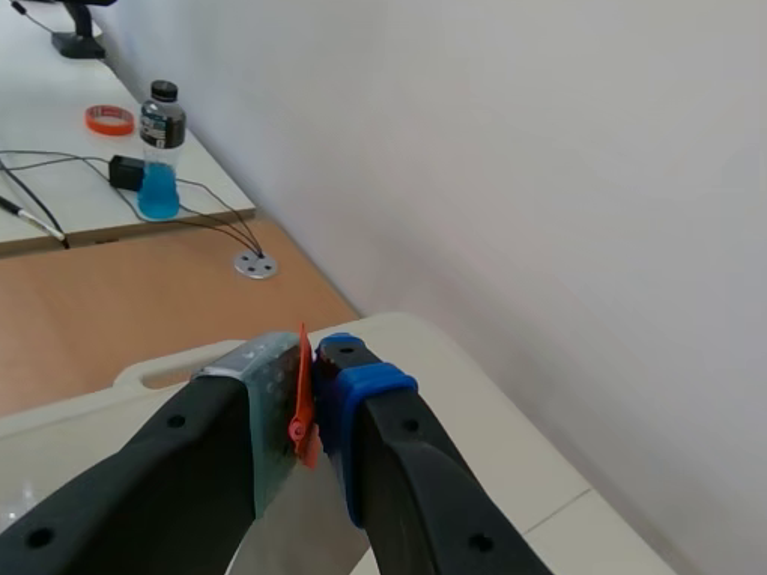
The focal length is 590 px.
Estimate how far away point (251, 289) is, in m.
0.951
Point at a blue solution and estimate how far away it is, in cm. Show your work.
Location: (157, 194)
Edge pixels: (159, 163), (159, 219)
Apparent span = 219 − 163 = 56 px
Real span ≈ 9.1 cm
Distance = focal length × real span ÷ apparent span = 590 × 9.1 ÷ 56 = 95.9 cm
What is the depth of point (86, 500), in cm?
6.9
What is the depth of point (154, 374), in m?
0.512
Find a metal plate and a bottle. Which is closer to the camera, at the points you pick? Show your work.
Metal plate: at (250, 265), depth ≈ 99.0 cm
Bottle: at (164, 118), depth ≈ 87.6 cm
Comparison: 87.6 < 99.0
Closer to the camera: bottle
